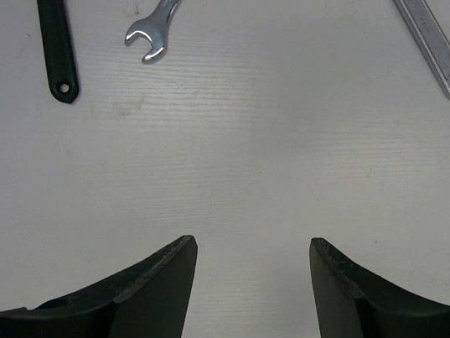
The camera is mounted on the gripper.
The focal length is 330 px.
1. Do you know how far the fingertips are from the dark tool handle near (60, 51)? Roughly is fine.
10 in in a straight line.
2. How far to the left or right of where the gripper is pointing is the small open-end wrench near (154, 33)? Roughly is fine.
About 4 in to the left.
3. Please tell me the depth of the small open-end wrench near (154, 33) as seen from the camera. Roughly is fine.
That's 12 in.
